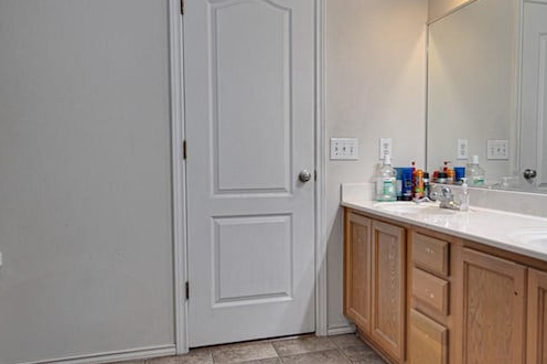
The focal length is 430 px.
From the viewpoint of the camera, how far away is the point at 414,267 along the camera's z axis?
1720 mm

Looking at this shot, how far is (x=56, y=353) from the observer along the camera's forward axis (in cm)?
212

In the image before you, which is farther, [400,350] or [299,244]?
[299,244]

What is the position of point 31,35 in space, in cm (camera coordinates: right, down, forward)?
(-110, -67, 202)

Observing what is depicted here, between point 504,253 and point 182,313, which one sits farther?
point 182,313

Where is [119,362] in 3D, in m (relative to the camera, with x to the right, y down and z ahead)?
(-0.76, 0.89, 2.18)

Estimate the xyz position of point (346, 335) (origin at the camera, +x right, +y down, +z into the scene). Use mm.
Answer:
(420, 877, 2423)

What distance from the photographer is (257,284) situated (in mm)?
2332

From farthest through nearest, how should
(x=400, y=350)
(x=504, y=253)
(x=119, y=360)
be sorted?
(x=119, y=360)
(x=400, y=350)
(x=504, y=253)

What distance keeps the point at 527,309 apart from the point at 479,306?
0.69 feet

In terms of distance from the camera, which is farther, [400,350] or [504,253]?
[400,350]

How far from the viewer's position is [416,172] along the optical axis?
2.39 m

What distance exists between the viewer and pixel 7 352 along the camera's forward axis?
2071mm

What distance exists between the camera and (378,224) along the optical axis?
2.00 meters

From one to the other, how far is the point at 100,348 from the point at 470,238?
5.91ft

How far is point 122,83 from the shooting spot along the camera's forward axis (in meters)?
2.12

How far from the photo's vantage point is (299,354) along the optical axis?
220 cm

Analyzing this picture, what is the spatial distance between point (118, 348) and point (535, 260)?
6.30 ft

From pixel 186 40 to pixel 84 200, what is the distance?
93cm

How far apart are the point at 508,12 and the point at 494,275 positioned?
1.33m

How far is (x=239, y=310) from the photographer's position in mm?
2316

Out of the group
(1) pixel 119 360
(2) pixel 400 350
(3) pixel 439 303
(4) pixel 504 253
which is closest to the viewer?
(4) pixel 504 253

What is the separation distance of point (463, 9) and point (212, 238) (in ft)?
5.92
